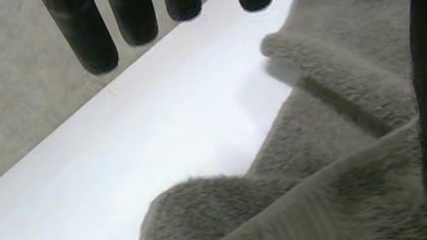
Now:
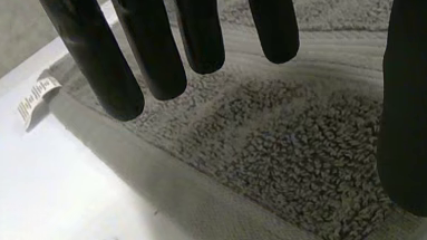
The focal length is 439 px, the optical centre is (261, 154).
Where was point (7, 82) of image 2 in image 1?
[67, 132]
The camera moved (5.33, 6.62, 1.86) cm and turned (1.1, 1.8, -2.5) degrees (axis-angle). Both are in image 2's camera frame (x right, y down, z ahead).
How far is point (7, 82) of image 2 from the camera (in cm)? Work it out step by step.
Match in image 1: (67, 132)
Lens distortion: small
Without the rotation = (67, 132) rotated by (-1.1, -1.8, 2.5) degrees = (51, 131)
Shift in y = 131 - 82 = 49 px
Pixels from centre = 131 - 154 = -23 px
Depth = (focal length × move down - pixels from centre × move ahead) / shift = (439 × 6.62 - (-23) × 1.86) / 49 = (2906.18 - (-42.78)) / 49 = 2948.96 / 49 = 60.2 cm
